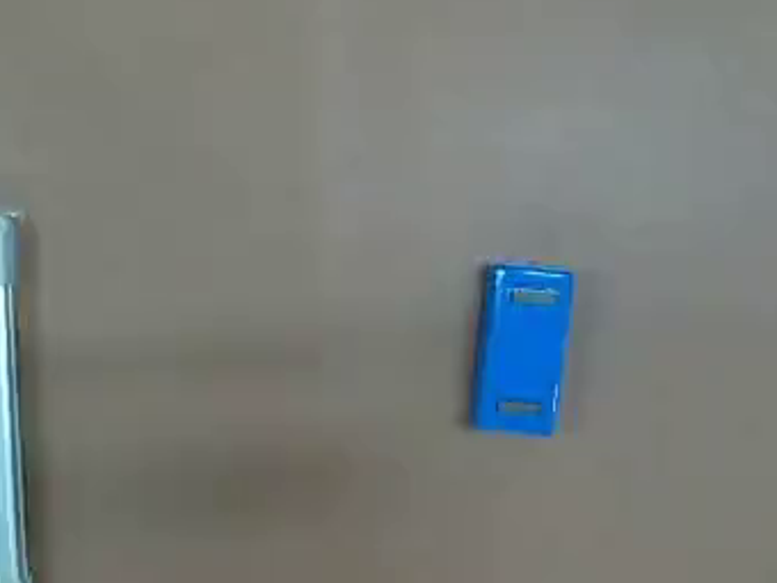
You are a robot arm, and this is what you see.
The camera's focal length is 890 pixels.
physical length of the eraser seen at (526, 348) (cm): 10.8
the eraser seen at (526, 348) distance from viewpoint (cm): 56.7
the eraser seen at (526, 348) est. width (cm): 6.0
